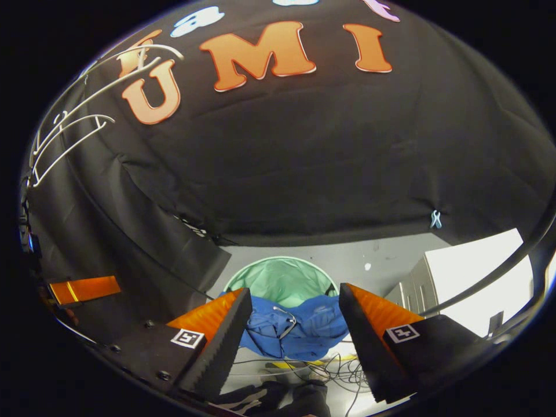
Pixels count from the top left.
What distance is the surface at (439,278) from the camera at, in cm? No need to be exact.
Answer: 32 cm from the camera.
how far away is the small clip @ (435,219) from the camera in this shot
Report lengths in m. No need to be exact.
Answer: 0.96 m, roughly.
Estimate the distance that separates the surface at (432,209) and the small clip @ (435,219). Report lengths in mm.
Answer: ~83 mm
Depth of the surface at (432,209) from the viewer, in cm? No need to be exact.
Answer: It's roughly 98 cm from the lens.
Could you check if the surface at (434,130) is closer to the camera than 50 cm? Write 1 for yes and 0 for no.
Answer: 0
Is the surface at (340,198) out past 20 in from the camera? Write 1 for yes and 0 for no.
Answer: 1
